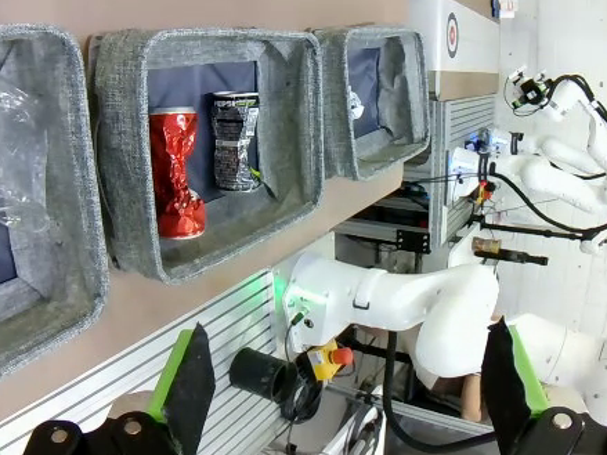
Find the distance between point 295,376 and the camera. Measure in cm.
91
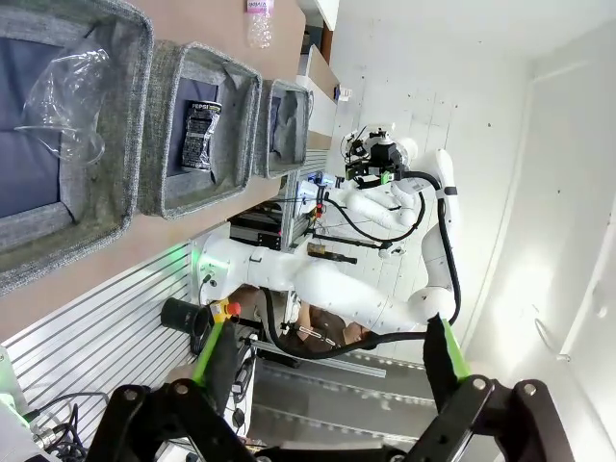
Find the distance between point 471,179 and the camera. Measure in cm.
352
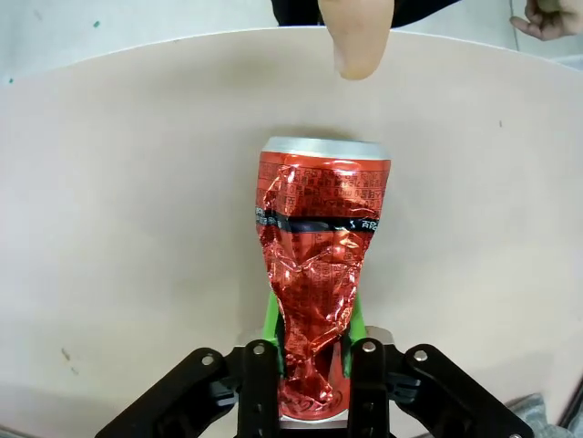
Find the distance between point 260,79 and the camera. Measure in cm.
14
